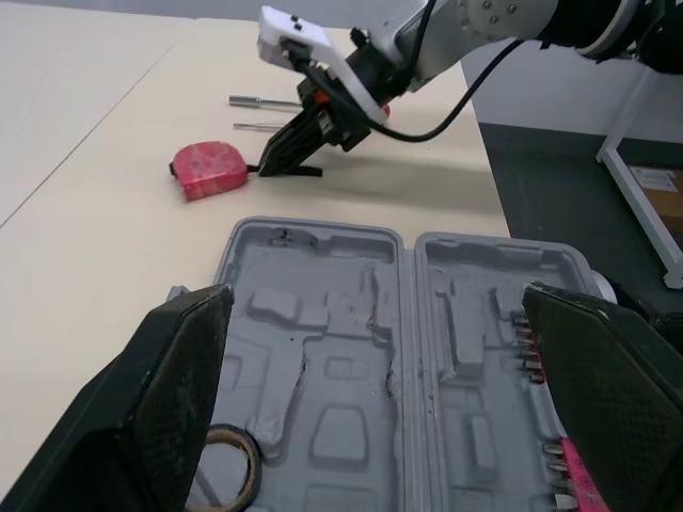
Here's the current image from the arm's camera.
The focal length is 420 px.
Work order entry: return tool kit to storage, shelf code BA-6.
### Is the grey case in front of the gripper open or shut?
Open

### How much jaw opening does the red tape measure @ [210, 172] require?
Around 57 mm.

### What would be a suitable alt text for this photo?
A robot arm reaches over a pale table near a red tape measure, with a grey case in the foreground.

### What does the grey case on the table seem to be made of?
It seems to be made of hard moulded plastic.

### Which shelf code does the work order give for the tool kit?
BA-6

